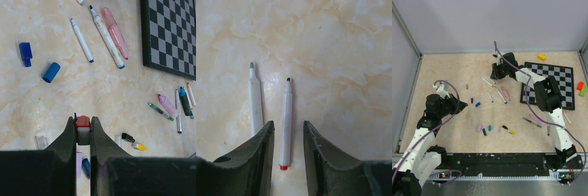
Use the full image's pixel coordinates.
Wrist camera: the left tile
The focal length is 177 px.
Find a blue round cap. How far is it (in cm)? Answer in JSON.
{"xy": [51, 72], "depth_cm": 26.7}
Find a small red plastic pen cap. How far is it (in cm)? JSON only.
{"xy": [82, 121], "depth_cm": 13.1}
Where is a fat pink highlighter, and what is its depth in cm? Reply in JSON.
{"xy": [114, 30], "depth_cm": 36.5}
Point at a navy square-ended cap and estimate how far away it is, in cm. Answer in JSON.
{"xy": [26, 53], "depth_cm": 24.7}
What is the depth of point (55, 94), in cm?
28.3
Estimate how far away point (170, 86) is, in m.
0.514
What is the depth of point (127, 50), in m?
0.406
